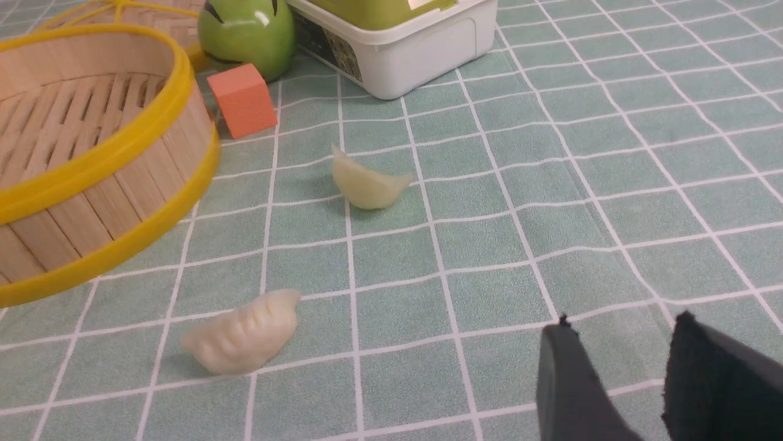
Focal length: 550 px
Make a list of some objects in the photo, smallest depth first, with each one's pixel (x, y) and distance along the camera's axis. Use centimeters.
- beige ginger piece: [241, 340], 25.3 cm
- beige ginger piece: [365, 188], 31.8 cm
- wooden steamer basket: [109, 138], 37.7 cm
- orange block: [241, 94], 39.0 cm
- white plastic container: [389, 64], 39.2 cm
- green mango: [232, 33], 41.6 cm

